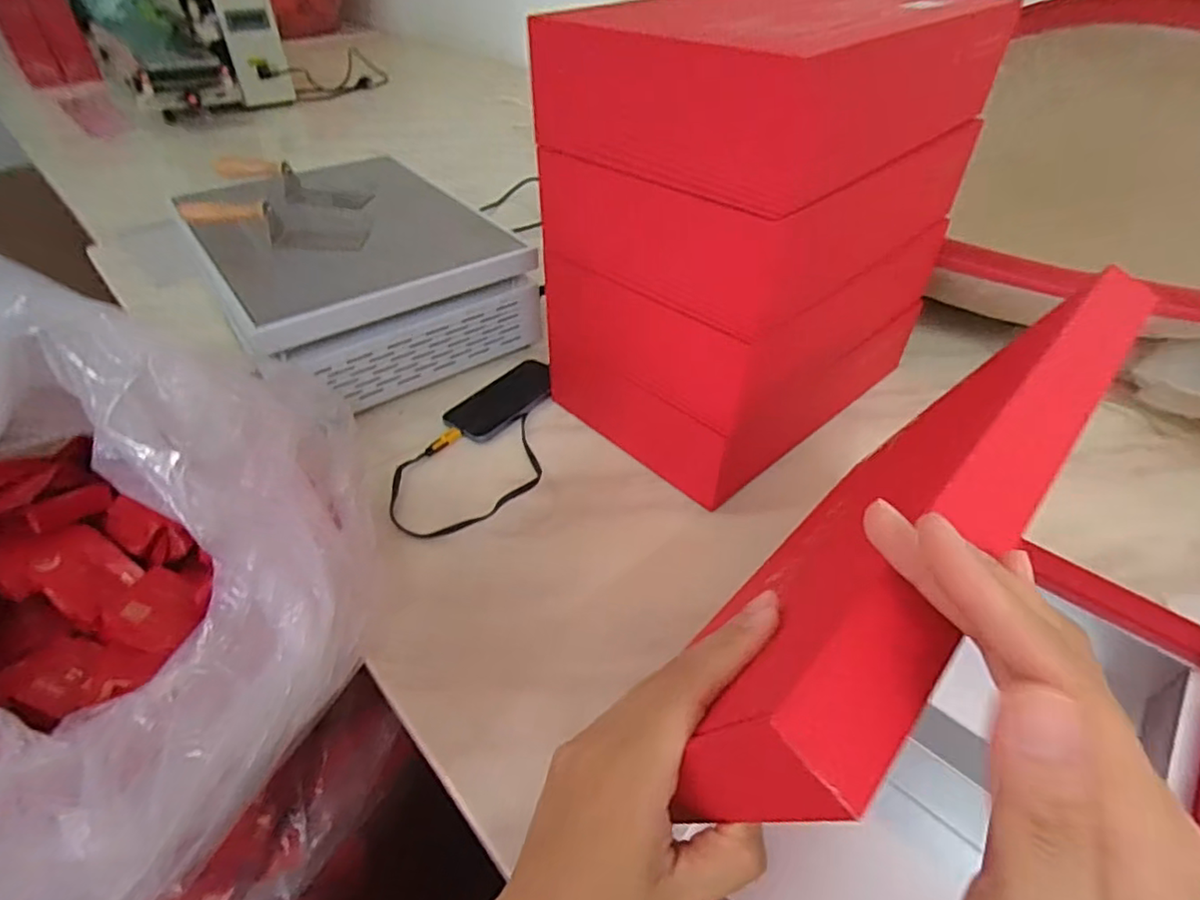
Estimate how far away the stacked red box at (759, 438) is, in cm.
69.0
